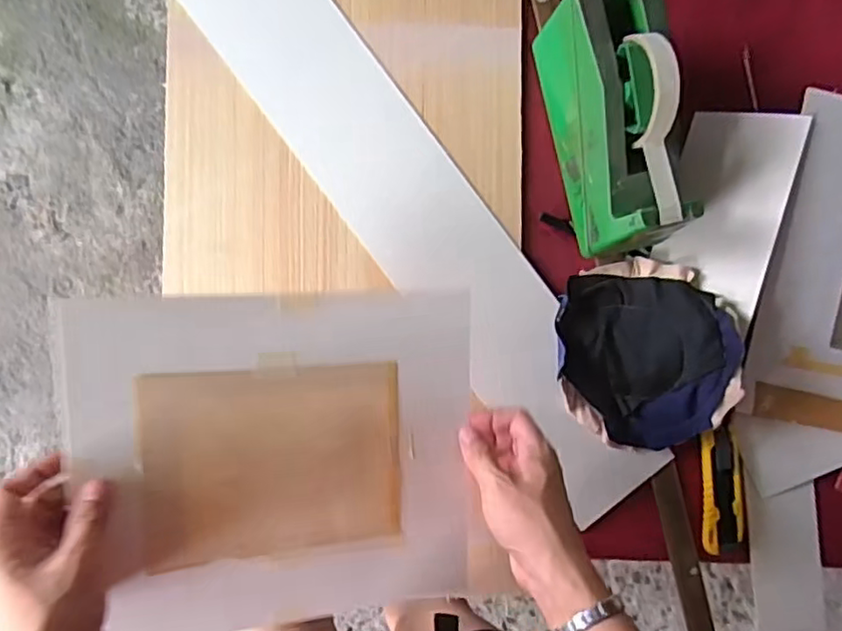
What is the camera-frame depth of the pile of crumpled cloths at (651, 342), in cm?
55.4
